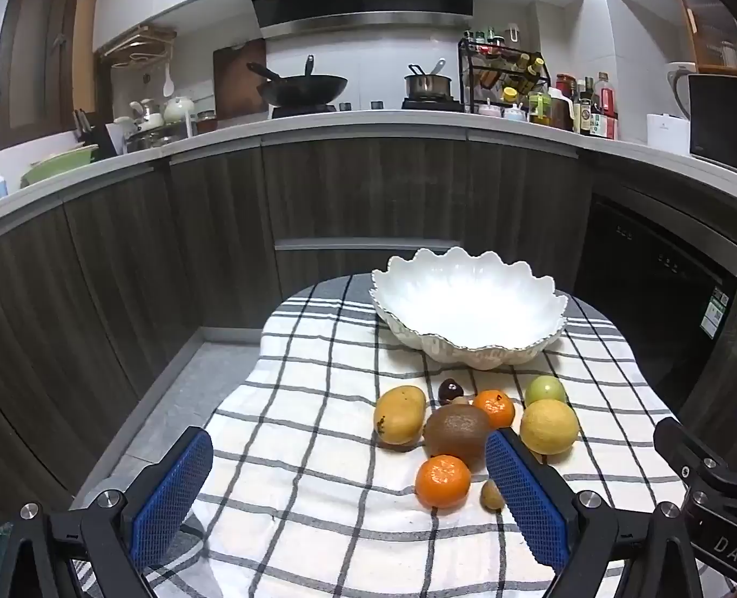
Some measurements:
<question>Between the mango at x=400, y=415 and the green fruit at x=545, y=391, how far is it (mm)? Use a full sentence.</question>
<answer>In the real scene, the green fruit at x=545, y=391 and the mango at x=400, y=415 are separated by 159 mm, point to point.</answer>
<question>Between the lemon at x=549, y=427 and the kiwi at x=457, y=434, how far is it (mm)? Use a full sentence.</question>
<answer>In the real scene, the kiwi at x=457, y=434 and the lemon at x=549, y=427 are separated by 90 mm, point to point.</answer>
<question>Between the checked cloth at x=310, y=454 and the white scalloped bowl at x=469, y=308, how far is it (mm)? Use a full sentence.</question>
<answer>In the real scene, the white scalloped bowl at x=469, y=308 and the checked cloth at x=310, y=454 are separated by 349 mm, point to point.</answer>
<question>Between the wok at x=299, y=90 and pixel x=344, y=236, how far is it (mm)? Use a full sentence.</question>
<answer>In the real scene, pixel x=344, y=236 and the wok at x=299, y=90 are separated by 543 mm, point to point.</answer>
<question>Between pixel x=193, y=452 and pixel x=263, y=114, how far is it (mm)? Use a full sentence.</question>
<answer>In the real scene, pixel x=263, y=114 and pixel x=193, y=452 are separated by 1564 mm, point to point.</answer>
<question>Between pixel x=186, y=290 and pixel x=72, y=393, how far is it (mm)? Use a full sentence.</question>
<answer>In the real scene, pixel x=72, y=393 and pixel x=186, y=290 are separated by 616 mm, point to point.</answer>
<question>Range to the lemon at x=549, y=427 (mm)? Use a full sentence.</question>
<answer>Relative to the camera, the lemon at x=549, y=427 sits at a depth of 253 mm.</answer>
